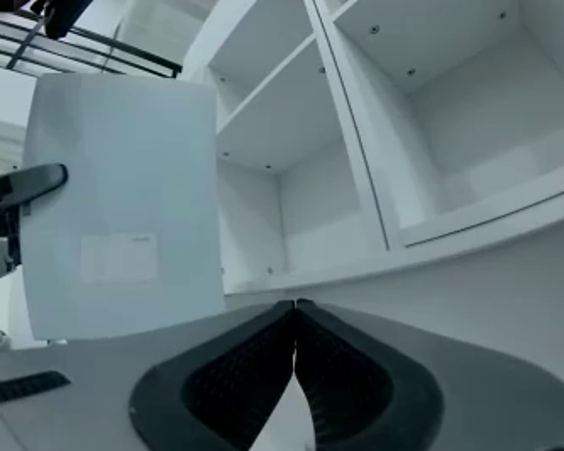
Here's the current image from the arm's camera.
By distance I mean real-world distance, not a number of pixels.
Q1. Say how far the spot at (178, 43) is from the spot at (92, 39).
A1. Taking depth into account, the spot at (178, 43) and the spot at (92, 39) are 1.738m apart.

Q2. Estimate how far from the lens the board at (121, 209) is.
A2. The z-distance from the camera to the board at (121, 209) is 0.275m.

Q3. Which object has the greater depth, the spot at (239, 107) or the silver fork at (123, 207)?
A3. This image doesn't seem to have a silver fork in it.

